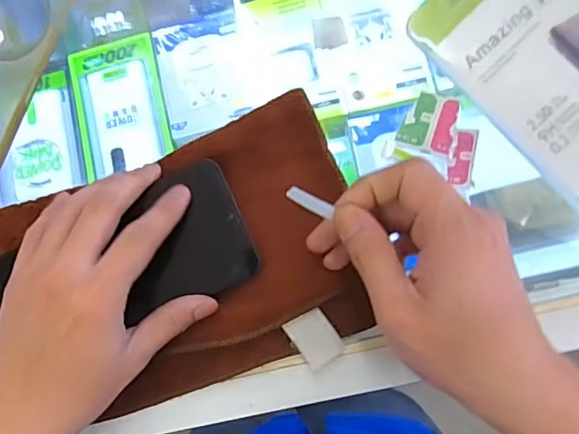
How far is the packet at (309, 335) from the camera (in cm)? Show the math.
Edge pixels: (300, 315), (332, 362)
Physical span ≈ 3.5 cm
Span in the image = √((332 − 300)² + (362 − 315)²) = 57 px
Focal length ≈ 520 px
Depth = focal length × physical span ÷ span in the image = 520 × 3.5 ÷ 57 = 31.9 cm
